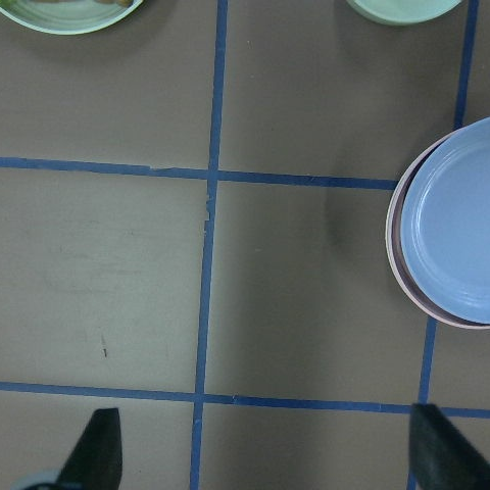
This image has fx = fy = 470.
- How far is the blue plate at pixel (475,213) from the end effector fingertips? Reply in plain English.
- Estimated at 41 cm.
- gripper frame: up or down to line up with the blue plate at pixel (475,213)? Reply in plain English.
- You'd move up.
